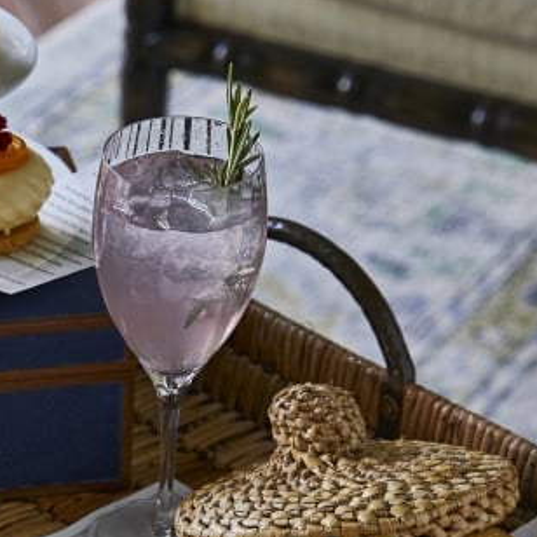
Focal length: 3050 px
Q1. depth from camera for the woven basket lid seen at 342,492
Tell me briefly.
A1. Roughly 4.4 ft.

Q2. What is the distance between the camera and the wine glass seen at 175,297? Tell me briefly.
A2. Close to 4.4 ft.

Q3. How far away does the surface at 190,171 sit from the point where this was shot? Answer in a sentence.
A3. It's roughly 4.5 ft from the lens.

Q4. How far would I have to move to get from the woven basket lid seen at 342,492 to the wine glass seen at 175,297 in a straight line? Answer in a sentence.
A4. I'd say 0.4 ft.

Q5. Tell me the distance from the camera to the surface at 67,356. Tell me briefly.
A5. 4.8 ft from the camera.

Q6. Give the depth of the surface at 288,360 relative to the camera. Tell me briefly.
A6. Maybe 5.0 ft.

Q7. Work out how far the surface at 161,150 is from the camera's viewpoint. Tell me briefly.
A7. 4.5 ft, roughly.

